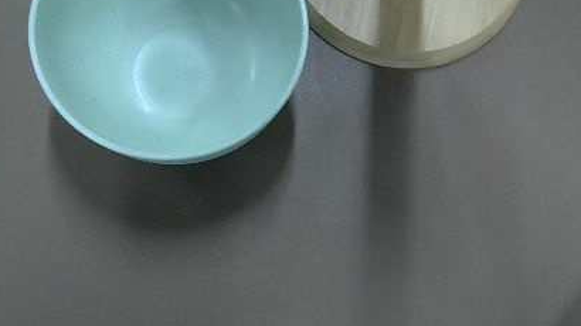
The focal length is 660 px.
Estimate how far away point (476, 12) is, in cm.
37.8
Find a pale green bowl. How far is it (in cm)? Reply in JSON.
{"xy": [169, 31], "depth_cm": 36.5}
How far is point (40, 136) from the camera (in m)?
0.36
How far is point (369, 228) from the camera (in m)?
0.36
